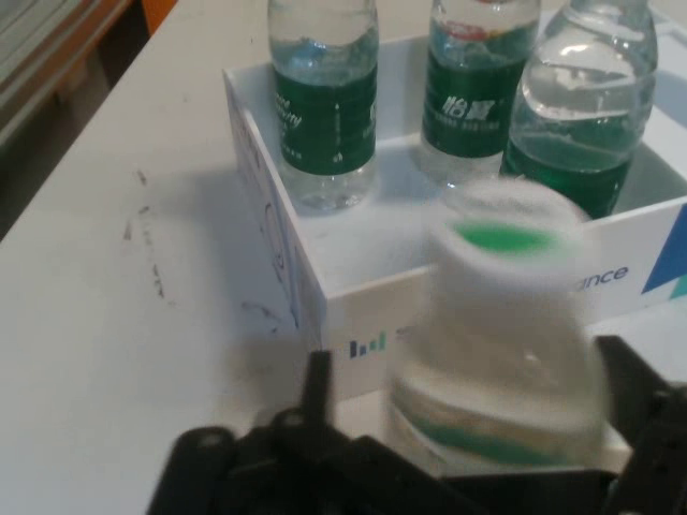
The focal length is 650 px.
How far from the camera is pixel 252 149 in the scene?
1.192ft

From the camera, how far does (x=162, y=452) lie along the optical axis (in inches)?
11.89

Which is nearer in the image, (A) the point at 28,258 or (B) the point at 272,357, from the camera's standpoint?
(B) the point at 272,357

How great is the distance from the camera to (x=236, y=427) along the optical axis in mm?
311

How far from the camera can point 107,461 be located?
299 millimetres

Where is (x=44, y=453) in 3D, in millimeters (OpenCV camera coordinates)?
(-138, 91, 302)

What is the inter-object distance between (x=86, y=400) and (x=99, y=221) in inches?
5.34

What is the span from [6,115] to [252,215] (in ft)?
1.218

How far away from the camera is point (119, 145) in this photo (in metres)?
0.476

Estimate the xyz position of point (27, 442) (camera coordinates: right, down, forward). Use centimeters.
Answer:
(-14.8, 8.7, 30.6)

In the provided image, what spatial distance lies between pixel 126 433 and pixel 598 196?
24.9 cm

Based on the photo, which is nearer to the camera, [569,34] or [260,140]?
[569,34]

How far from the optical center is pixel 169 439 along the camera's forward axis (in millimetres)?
307

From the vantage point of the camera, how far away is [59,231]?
1.343ft

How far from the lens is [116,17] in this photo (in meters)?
0.862

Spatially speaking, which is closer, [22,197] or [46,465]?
[46,465]

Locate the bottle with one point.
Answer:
(506, 323)

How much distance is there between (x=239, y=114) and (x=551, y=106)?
17.7cm
